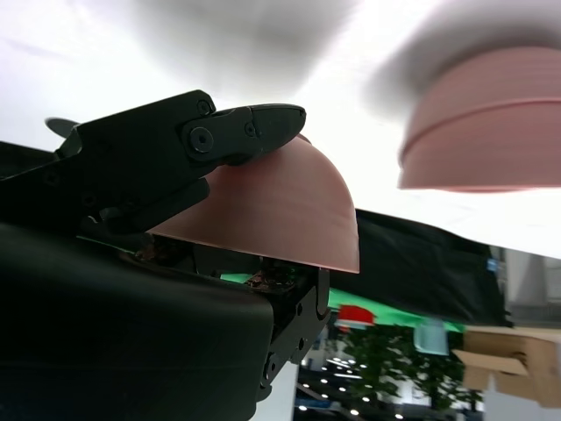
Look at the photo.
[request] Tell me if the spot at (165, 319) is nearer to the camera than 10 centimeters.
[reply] Yep
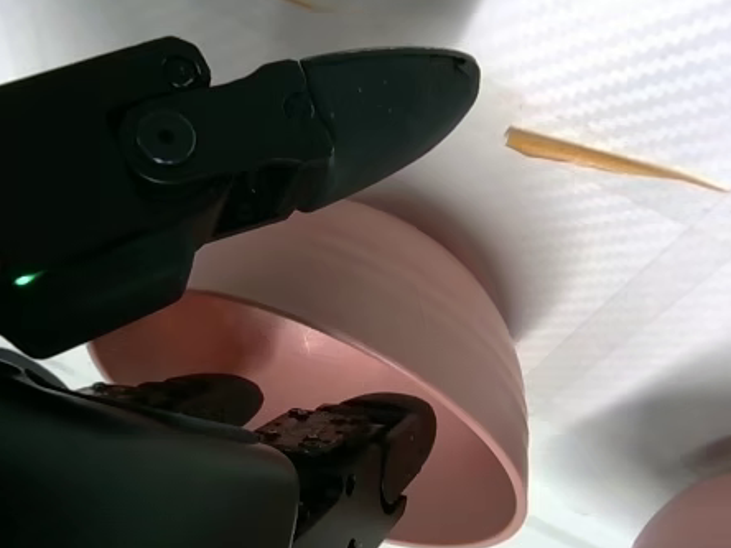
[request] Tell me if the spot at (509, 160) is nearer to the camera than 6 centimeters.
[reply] Nope
